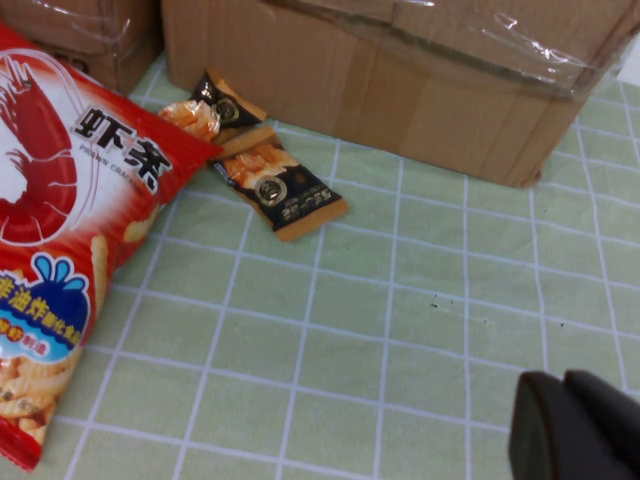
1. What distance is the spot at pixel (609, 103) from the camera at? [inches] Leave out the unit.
21.2
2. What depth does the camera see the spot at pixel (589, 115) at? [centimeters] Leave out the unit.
52.4
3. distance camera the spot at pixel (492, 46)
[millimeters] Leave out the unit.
353
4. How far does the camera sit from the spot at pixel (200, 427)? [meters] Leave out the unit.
0.309
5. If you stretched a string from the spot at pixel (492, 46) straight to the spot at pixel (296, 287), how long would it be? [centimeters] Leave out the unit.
18.1
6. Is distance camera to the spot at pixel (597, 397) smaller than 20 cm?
yes
